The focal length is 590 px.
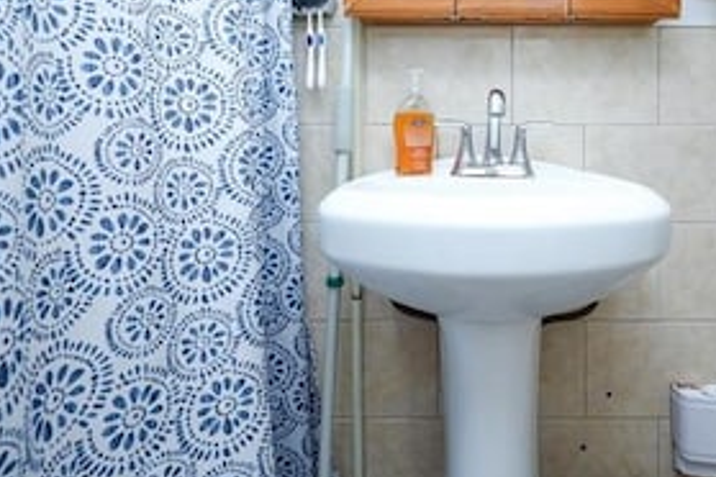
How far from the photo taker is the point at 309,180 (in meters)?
1.16

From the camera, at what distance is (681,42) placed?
0.96m

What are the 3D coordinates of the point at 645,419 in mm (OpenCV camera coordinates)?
(548, 334, 1084)

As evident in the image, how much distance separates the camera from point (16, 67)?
559mm

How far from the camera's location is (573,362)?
110 centimetres

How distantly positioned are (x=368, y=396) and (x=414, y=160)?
47 centimetres

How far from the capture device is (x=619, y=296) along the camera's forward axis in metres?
1.06

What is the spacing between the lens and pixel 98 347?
0.74 m

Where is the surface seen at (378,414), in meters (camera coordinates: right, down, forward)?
(0.06, 0.32, 1.20)

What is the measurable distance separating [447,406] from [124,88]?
59 cm

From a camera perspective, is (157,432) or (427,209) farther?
(157,432)

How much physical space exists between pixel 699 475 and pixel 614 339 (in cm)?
27

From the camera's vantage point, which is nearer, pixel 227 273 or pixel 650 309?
pixel 227 273

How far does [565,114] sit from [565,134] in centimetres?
4

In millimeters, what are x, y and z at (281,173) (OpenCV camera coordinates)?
(-115, -121, 1047)

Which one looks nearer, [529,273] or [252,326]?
[529,273]

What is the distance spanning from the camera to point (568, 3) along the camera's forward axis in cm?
93

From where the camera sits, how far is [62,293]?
719 mm

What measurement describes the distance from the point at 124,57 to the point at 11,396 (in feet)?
1.15

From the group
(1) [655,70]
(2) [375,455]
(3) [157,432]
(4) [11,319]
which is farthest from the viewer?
(2) [375,455]

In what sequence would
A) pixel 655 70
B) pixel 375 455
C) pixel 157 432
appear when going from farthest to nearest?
pixel 375 455 → pixel 655 70 → pixel 157 432

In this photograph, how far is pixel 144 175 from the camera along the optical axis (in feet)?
2.46

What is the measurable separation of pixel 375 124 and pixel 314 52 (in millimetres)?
172
